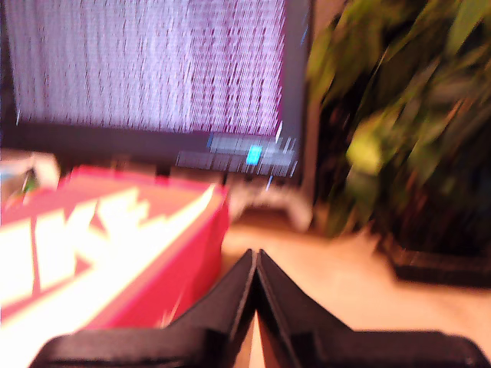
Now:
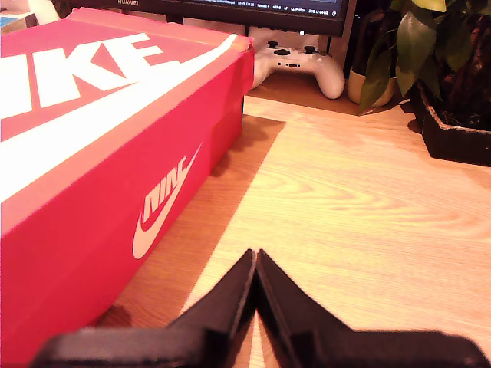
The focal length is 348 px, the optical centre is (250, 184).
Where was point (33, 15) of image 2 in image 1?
[32, 168]
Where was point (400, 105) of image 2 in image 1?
[364, 233]
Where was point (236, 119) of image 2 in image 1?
[216, 262]
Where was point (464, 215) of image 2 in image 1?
hidden
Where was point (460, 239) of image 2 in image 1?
out of view
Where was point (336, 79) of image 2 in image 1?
[304, 212]
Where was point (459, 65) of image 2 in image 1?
[402, 206]
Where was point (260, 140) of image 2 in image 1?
hidden
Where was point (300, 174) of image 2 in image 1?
hidden
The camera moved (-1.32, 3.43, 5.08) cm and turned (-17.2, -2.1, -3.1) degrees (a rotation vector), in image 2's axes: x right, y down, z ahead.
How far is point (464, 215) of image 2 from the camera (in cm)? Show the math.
Same point in image 1: hidden, so can't triangulate
Estimated depth ~ 32.4 cm
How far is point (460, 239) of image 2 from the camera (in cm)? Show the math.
Same point in image 1: out of view, so can't triangulate
Estimated depth ~ 29.9 cm
